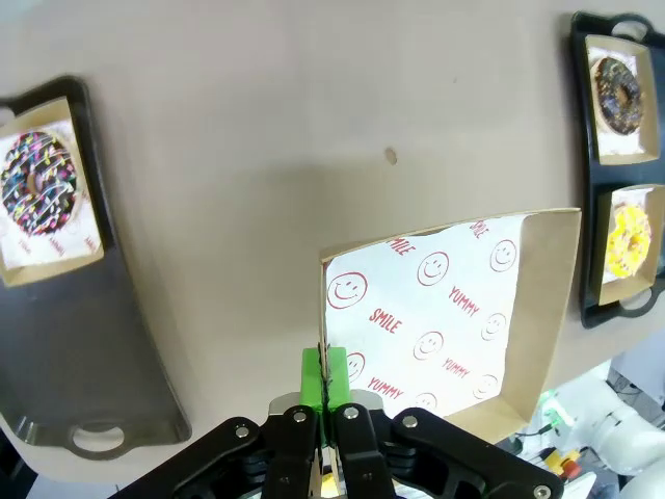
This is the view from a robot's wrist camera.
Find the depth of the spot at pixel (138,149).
296 millimeters

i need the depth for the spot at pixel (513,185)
359 millimeters

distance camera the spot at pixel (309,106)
310 millimeters

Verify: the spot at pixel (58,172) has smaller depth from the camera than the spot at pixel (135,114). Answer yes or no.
yes

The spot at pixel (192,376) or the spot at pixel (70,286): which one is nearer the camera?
the spot at pixel (70,286)

